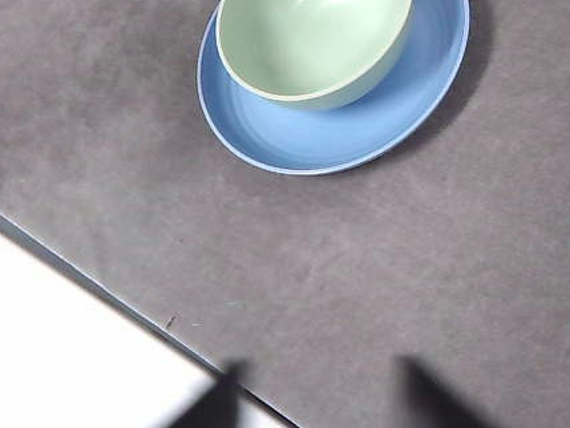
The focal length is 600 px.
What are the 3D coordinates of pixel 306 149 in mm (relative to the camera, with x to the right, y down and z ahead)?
(15, -46, 426)

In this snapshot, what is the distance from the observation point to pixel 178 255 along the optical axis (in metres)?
0.45

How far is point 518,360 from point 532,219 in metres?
0.08

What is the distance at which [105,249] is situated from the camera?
1.557 ft

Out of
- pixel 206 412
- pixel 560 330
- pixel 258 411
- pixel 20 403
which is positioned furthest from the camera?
pixel 20 403

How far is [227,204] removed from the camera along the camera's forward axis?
0.44 metres

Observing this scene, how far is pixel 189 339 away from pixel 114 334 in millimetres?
62

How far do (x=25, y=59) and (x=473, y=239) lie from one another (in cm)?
45.0

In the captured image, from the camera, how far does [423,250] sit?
1.216ft

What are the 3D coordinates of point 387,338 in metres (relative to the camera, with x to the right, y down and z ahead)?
(0.063, 0.077, 0.363)

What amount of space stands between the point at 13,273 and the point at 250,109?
23.5 cm

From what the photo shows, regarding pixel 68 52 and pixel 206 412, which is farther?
pixel 68 52

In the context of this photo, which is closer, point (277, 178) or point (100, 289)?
point (277, 178)

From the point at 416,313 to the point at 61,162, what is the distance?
33.0 centimetres

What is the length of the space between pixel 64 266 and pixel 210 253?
0.13m

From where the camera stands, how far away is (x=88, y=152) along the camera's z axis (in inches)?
20.28

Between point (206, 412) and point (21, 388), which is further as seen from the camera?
point (21, 388)

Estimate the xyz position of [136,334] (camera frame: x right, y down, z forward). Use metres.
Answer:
(-0.107, 0.087, 0.437)

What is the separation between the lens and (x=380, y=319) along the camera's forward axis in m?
0.37

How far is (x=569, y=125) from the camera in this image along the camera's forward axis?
358 mm

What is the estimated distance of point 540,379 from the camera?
1.056 feet

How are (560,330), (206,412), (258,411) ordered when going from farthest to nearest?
(258,411)
(560,330)
(206,412)

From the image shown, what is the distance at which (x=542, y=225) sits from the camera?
0.35m
